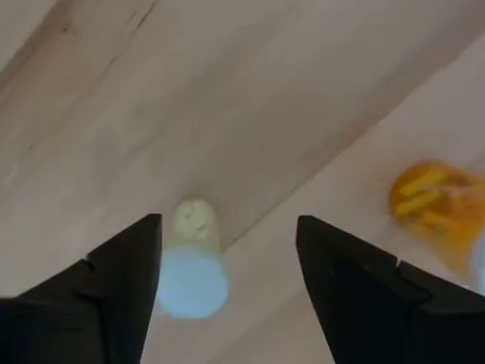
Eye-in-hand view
[request] Which way is the small bottle at pixel <477, 218> from the gripper, left or right?
[reply] Right.
